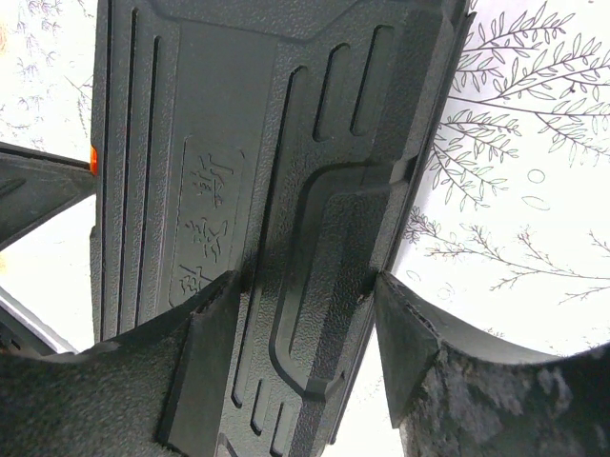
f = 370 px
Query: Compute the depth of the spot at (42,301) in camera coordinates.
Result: 34.2 centimeters
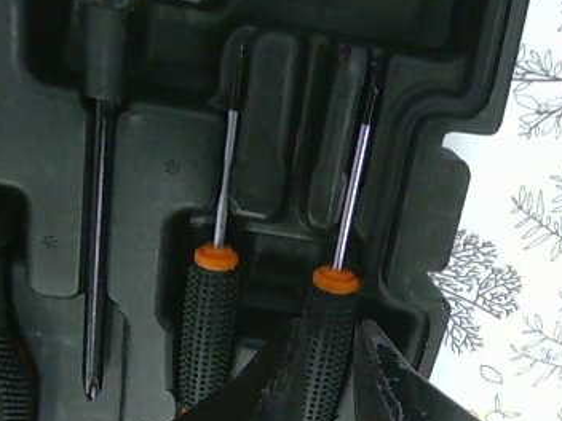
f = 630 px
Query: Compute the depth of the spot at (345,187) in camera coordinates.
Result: 14.7 centimeters
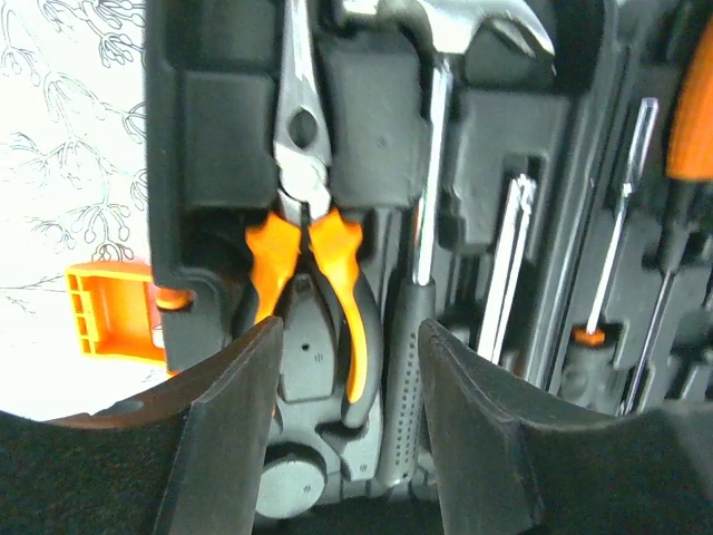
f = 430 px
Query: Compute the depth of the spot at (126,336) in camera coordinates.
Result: 16.9 centimeters
